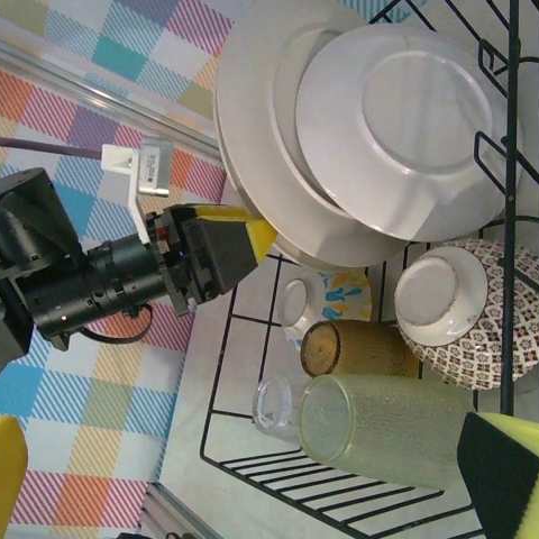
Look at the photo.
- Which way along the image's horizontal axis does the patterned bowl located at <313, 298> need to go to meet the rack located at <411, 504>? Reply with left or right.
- right
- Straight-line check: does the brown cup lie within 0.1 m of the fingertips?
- no
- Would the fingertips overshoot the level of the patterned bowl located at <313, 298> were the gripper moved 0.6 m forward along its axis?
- yes
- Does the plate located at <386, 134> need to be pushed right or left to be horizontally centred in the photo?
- left
